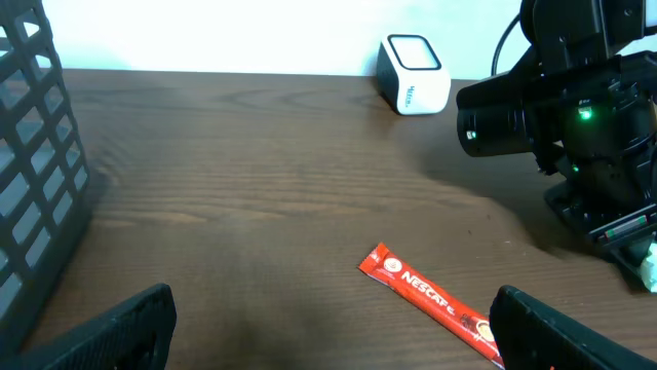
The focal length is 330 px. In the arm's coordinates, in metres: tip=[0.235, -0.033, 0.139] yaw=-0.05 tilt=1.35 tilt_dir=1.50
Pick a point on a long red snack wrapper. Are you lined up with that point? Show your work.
Long red snack wrapper: pixel (384, 267)
Spot straight below the gripper: below the picture
Gap right in the picture ≈ 0.061 m
Gap up in the picture ≈ 0.123 m
Picture right, in the arm's axes = (cos(yaw), sin(yaw)) = (cos(-0.05), sin(-0.05)) = (0.999, -0.050)
Picture up, in the arm's axes = (-sin(yaw), cos(yaw)) = (0.050, 0.999)
Move = gap right * picture right + gap up * picture up = 0.061 * (0.999, -0.050) + 0.123 * (0.050, 0.999) = (0.067, 0.120) m
Target = tip + move = (0.235, -0.033) + (0.067, 0.120) = (0.302, 0.087) m
Length of the move = sqrt(0.067^2 + 0.120^2) = 0.137 m
Lined up (within 0.02 m)? 0.137 >= 0.02, so no
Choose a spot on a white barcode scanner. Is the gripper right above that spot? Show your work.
White barcode scanner: pixel (414, 80)
Spot straight below the gripper: below the picture
Gap right in the picture ≈ 0.128 m
Gap up in the picture ≈ 0.418 m
Picture right, in the arm's axes = (cos(yaw), sin(yaw)) = (cos(-0.05), sin(-0.05)) = (0.999, -0.050)
Picture up, in the arm's axes = (-sin(yaw), cos(yaw)) = (0.050, 0.999)
Move = gap right * picture right + gap up * picture up = 0.128 * (0.999, -0.050) + 0.418 * (0.050, 0.999) = (0.149, 0.411) m
Target = tip + move = (0.235, -0.033) + (0.149, 0.411) = (0.384, 0.378) m
Length of the move = sqrt(0.149^2 + 0.411^2) = 0.437 m
Lined up (within 0.02 m)? 0.437 >= 0.02, so no
